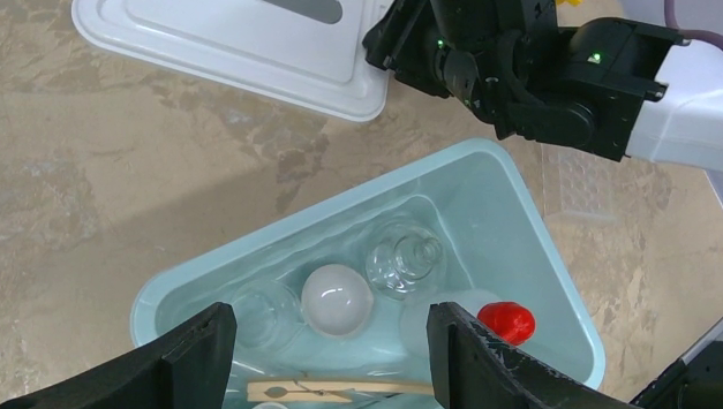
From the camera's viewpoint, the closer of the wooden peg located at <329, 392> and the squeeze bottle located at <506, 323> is the squeeze bottle.
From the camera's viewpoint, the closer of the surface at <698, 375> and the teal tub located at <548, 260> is the teal tub located at <548, 260>.
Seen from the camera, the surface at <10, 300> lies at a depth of 36.9 centimetres.
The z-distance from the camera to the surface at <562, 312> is 38.2 centimetres.
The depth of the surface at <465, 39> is 33.1 centimetres.
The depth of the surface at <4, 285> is 37.0 centimetres.
